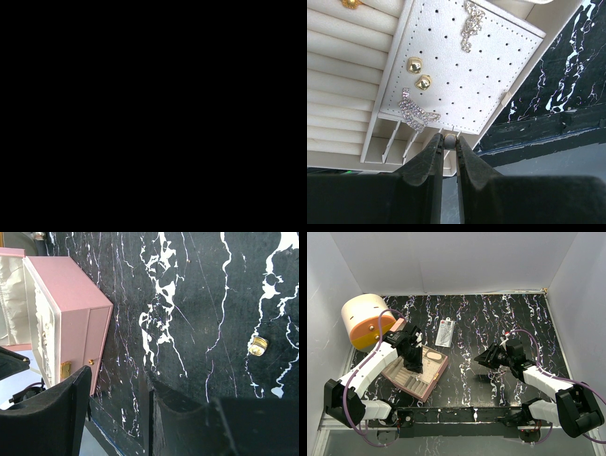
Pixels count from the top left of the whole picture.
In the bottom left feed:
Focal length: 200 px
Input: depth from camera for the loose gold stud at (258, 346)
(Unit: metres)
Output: 0.141 metres
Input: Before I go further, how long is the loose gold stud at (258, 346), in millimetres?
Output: 13 millimetres
